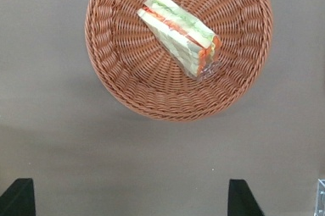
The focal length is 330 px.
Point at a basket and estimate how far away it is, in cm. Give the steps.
Position in the image: (130, 84)
Edge pixels: (85, 26), (271, 26)
Apparent size = 271 − 85 = 186 px
True size ≈ 29.1 cm
Depth = focal length × true size / apparent size = 330 × 29.1 / 186 = 51.6 cm
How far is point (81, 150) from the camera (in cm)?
61.9
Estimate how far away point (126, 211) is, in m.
0.648
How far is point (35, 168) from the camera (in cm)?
62.7
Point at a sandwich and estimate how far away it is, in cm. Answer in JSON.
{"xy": [180, 33], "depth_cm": 46.4}
